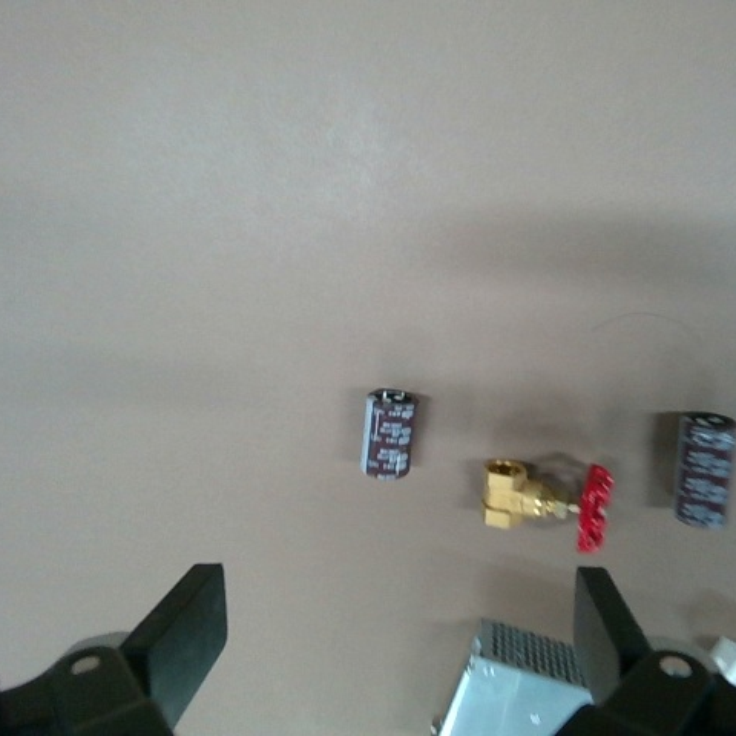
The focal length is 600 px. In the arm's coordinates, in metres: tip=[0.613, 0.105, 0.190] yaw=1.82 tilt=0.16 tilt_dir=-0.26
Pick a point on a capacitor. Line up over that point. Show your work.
Capacitor: at (390, 410)
Going straight down, the gripper lands at: (446, 400)
Gap right in the image ≈ -0.030 m
Gap up in the image ≈ 0.001 m
Image right, in the arm's axes = (cos(yaw), sin(yaw)) = (cos(1.82), sin(1.82)) = (-0.247, 0.969)
Image up, in the arm's axes = (-sin(yaw), cos(yaw)) = (-0.969, -0.247)
Move = gap right × image right + gap up × image up = -0.030 × (-0.247, 0.969) + 0.001 × (-0.969, -0.247) = (0.006, -0.029) m
New position = tip + move = (0.613, 0.105) + (0.006, -0.029) = (0.619, 0.076) m
Distance to move = √(0.006² + (-0.029)²) = 0.030 m
Lined up before moving (within 0.02 m)? 0.030 ≥ 0.02, so no
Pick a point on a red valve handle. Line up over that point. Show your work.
Red valve handle: at (597, 486)
Going straight down, the gripper lands at: (446, 400)
Gap right in the image ≈ 0.085 m
Gap up in the image ≈ -0.040 m
Image right, in the arm's axes = (cos(yaw), sin(yaw)) = (cos(1.82), sin(1.82)) = (-0.247, 0.969)
Image up, in the arm's axes = (-sin(yaw), cos(yaw)) = (-0.969, -0.247)
Move = gap right × image right + gap up × image up = 0.085 × (-0.247, 0.969) + (-0.040) × (-0.969, -0.247) = (0.018, 0.092) m
New position = tip + move = (0.613, 0.105) + (0.018, 0.092) = (0.631, 0.197) m
Distance to move = √(0.018² + 0.092²) = 0.094 m
Lined up before moving (within 0.02 m)? 0.094 ≥ 0.02, so no
